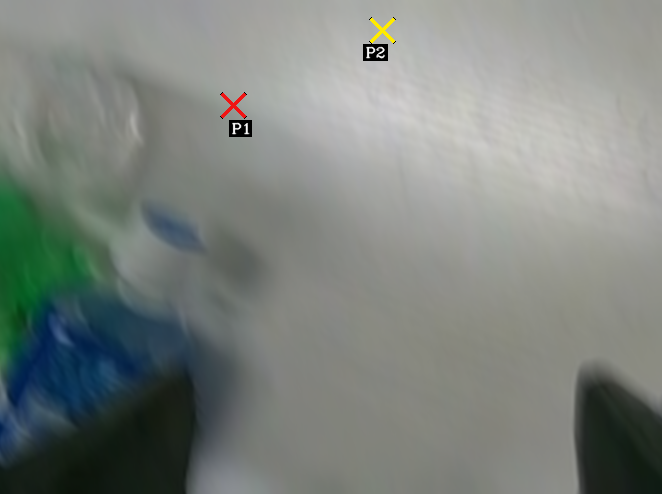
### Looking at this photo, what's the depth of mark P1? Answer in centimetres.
40.1

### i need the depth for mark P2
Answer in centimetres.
36.4

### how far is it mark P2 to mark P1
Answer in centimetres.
7.4

